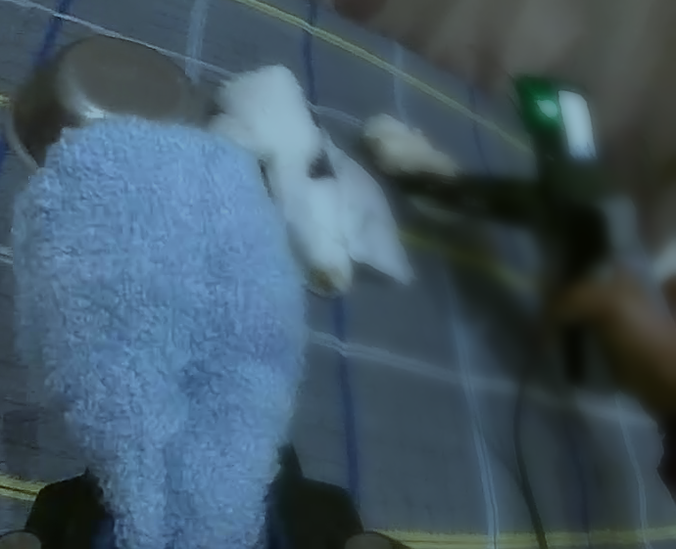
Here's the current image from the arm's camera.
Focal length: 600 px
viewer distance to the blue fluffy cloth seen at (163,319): 4 inches.
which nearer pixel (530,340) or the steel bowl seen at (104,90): The steel bowl seen at (104,90).
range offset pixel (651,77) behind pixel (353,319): 12 inches.
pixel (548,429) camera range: 16 inches.
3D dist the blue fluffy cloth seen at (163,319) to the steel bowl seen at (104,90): 10 inches.
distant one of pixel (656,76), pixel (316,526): Pixel (656,76).
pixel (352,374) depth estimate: 13 inches.
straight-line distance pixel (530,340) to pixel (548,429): 3 inches.
